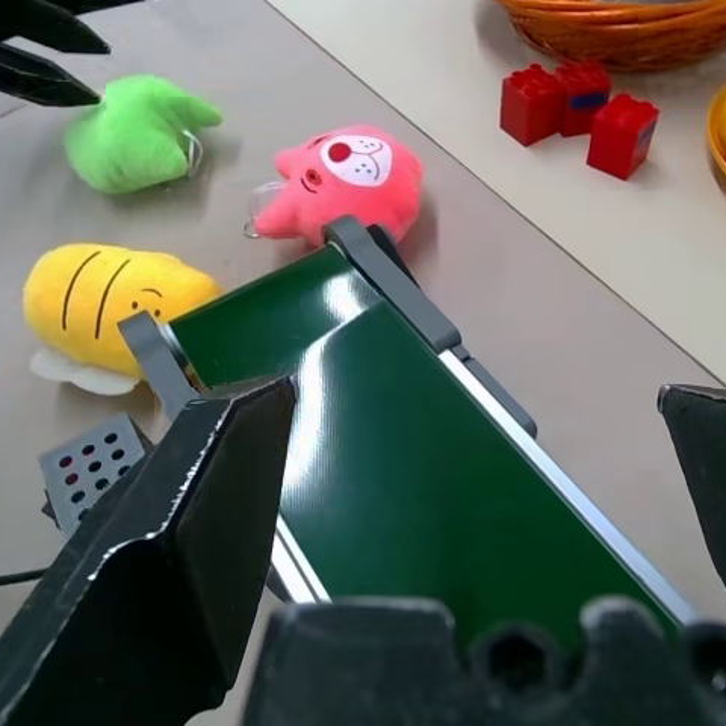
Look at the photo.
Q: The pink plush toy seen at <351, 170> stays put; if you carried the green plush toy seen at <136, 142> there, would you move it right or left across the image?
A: right
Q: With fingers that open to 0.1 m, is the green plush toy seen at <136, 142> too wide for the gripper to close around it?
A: nope
